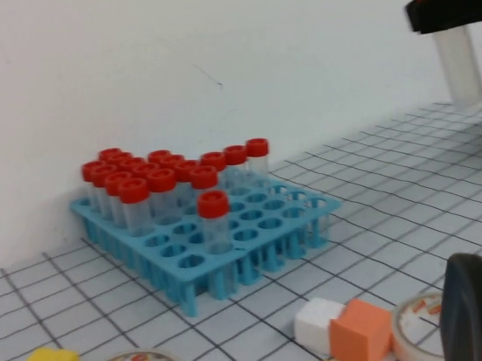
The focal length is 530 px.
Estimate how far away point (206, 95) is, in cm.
77.9
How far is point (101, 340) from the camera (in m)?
0.464
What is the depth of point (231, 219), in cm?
56.3
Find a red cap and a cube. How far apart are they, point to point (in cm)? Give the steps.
Red cap: pixel (213, 204), depth ≈ 47.6 cm
Cube: pixel (316, 315), depth ≈ 42.7 cm
Difference across the image ≈ 12.3 cm
Depth difference = 47.6 − 42.7 = 4.9 cm
Distance = √(difference across the image² + depth difference²) = √(12.3² + 4.9²) = 13.2 cm
